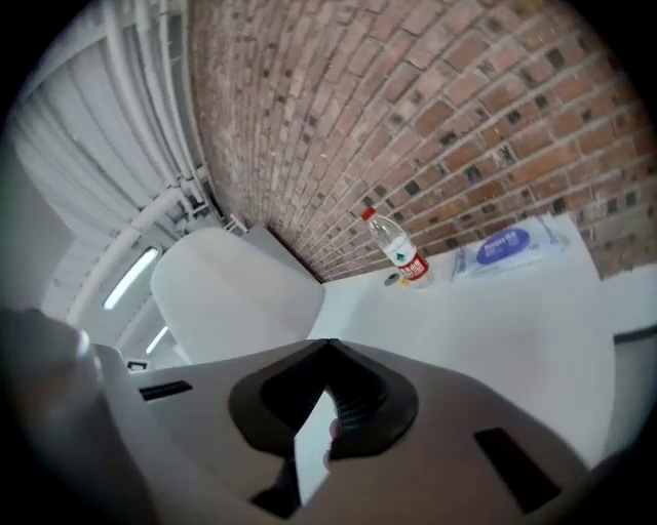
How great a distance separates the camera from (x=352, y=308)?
1.753ft

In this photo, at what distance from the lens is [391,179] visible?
1.472ft

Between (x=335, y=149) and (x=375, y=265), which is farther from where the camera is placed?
(x=375, y=265)

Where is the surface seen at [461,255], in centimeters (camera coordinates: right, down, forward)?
(29.2, -1.5, 28.2)

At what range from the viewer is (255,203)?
1.228 m

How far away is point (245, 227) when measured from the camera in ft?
6.142

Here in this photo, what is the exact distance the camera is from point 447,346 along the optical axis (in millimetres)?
194

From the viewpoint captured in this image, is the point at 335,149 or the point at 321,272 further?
the point at 321,272

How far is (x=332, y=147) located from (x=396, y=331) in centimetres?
60.7

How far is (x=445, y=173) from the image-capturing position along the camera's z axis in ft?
1.083

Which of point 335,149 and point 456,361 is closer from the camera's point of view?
point 456,361

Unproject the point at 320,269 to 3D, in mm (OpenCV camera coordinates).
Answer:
(-76, 58, 1340)

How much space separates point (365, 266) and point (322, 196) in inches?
17.89

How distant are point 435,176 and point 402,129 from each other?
0.158 m

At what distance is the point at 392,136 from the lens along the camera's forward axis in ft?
1.135

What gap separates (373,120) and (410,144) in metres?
0.125

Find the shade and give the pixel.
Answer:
(237, 287)

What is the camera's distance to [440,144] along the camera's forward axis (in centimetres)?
28.4
